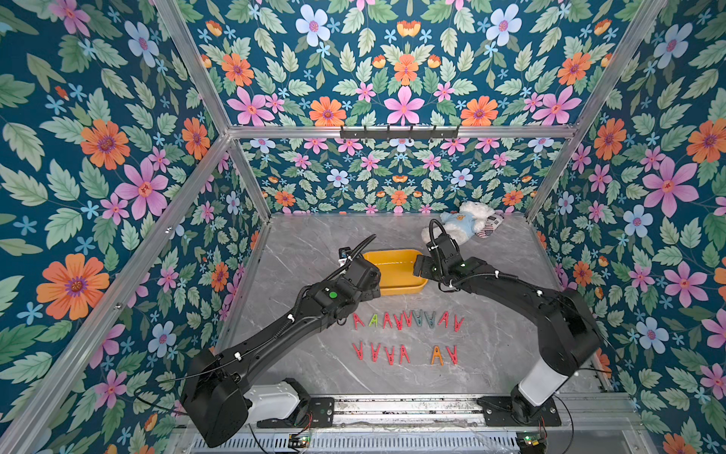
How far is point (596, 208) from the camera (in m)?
0.892
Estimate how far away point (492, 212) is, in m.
1.111
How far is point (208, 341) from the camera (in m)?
0.887
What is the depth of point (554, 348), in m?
0.471
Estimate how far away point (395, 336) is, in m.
0.890
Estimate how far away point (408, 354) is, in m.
0.856
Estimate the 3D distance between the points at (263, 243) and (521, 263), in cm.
104.0
